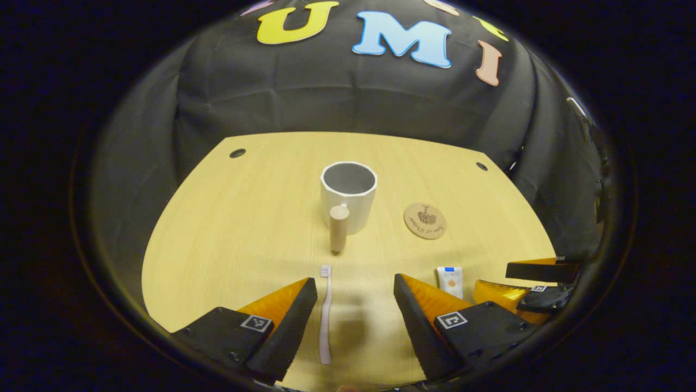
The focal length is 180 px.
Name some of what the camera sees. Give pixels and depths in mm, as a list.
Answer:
- counter (228, 228): 268 mm

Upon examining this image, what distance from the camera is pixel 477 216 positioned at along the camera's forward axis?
1.133 feet

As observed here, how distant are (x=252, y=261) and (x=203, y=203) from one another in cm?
23.5

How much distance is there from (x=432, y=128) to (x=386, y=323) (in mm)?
750

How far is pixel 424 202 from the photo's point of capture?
364 millimetres

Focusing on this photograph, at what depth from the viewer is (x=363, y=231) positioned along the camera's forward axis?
297 millimetres

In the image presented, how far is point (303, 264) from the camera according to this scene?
24.0 centimetres

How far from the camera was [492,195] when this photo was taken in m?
0.413

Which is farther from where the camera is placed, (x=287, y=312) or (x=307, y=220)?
(x=307, y=220)

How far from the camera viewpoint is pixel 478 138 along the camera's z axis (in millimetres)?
597

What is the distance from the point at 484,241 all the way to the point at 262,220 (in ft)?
1.528

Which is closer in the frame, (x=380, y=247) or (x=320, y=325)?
(x=320, y=325)

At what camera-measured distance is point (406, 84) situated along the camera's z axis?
0.467m

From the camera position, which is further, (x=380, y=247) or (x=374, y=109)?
(x=374, y=109)

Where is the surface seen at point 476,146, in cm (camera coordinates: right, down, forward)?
(61.2, -30.3, 64.0)

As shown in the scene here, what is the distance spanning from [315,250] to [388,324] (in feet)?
0.564

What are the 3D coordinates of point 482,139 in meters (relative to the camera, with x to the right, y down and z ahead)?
(0.628, -0.335, 0.598)

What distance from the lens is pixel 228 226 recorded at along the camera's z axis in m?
0.270
